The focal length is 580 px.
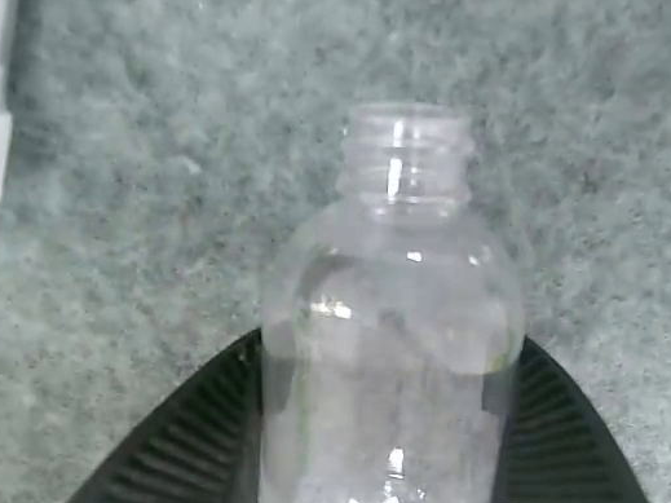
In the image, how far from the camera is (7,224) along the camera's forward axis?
0.414ft

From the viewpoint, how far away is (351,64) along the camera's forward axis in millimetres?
118

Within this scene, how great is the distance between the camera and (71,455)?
5.74 inches

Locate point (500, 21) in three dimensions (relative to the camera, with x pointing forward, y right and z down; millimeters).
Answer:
(116, 33, -47)

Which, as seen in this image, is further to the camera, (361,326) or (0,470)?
(0,470)

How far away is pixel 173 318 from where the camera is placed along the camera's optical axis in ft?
0.44

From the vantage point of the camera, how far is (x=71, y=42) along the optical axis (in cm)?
11.5

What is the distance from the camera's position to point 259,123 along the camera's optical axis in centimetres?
12.1

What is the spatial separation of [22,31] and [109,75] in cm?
1.7

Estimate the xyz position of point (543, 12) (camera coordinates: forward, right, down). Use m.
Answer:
(0.116, 0.042, -0.048)

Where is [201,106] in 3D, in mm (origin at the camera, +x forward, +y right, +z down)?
(120, -27, -29)

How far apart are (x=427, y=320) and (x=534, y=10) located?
0.07 metres

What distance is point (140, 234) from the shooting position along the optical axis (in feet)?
0.42

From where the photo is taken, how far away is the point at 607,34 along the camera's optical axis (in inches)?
4.64

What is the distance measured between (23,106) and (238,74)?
0.139 ft

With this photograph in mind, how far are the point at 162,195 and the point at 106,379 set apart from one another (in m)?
0.05

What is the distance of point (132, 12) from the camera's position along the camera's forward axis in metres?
0.11

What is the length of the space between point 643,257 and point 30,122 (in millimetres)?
137

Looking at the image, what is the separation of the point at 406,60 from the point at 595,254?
0.06m
